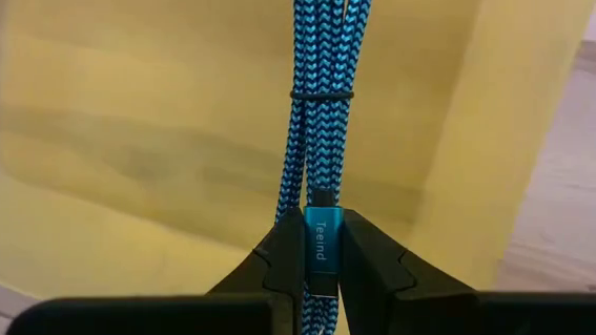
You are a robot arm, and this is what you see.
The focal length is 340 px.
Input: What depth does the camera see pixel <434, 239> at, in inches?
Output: 6.1 inches
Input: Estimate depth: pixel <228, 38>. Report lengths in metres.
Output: 0.160 metres
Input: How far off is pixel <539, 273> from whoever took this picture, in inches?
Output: 5.8 inches
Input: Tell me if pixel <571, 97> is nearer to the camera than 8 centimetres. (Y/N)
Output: N
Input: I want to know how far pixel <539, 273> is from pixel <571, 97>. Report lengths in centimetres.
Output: 7.5 centimetres
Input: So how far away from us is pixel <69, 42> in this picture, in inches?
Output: 6.9 inches
